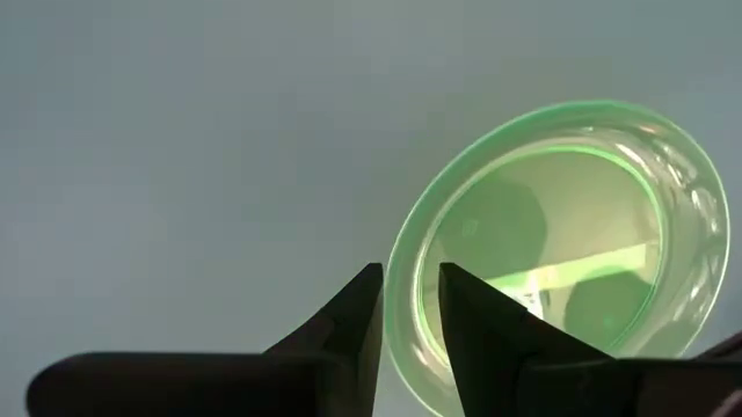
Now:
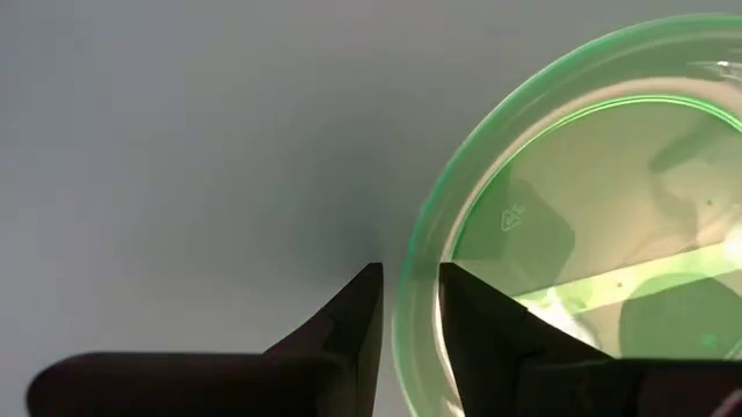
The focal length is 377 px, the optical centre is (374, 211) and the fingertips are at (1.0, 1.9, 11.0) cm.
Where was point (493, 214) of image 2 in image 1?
[455, 227]
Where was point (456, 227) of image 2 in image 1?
[428, 235]
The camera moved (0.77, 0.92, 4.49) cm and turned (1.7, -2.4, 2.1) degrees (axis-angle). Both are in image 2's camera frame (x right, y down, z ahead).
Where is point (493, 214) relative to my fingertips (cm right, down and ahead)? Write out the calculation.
Match in image 1: (455, 227)
Lens distortion: small
Corrected for the turn = (455, 227) rotated by (-1.7, 2.4, -2.1) degrees = (473, 235)
Shift in y = 235 - 214 = 21 px
Pixels from centre = 235 - 211 = 24 px
Depth = (focal length · move down - pixels from centre · move ahead) / shift = (377 · 0.92 - 24 · 4.49) / 21 = (346.84 - 107.76) / 21 = 239.08 / 21 = 11.4 cm
Right of the camera = (x - centre x) · depth / focal length = (493 - 374) · 11.4 / 377 = 3.6 cm
Down from the camera = (y - centre y) · depth / focal length = (214 - 211) · 11.4 / 377 = 0.1 cm
Offset = (right, down, depth) - fingertips = (3.6, 0.1, 11.4) - (1.0, 1.9, 11.0) = (2.6, -1.8, 0.4) cm
Would the fingertips close on that exact spot? maybe
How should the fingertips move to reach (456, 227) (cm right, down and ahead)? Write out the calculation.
Match in image 1: (428, 235)
Lens distortion: small
Corrected for the turn = (428, 235) rotated by (-1.7, 2.4, -2.1) degrees = (445, 244)
Shift in y = 244 - 227 = 17 px
Pixels from centre = 244 - 211 = 33 px
Depth = (focal length · move down - pixels from centre · move ahead) / shift = (377 · 0.92 - 33 · 4.49) / 17 = (346.84 - 148.17) / 17 = 198.67 / 17 = 11.7 cm
Right of the camera = (x - centre x) · depth / focal length = (456 - 374) · 11.7 / 377 = 2.5 cm
Down from the camera = (y - centre y) · depth / focal length = (227 - 211) · 11.7 / 377 = 0.5 cm
Offset = (right, down, depth) - fingertips = (2.5, 0.5, 11.7) - (1.0, 1.9, 11.0) = (1.5, -1.4, 0.7) cm
Would the fingertips close on that exact spot? maybe
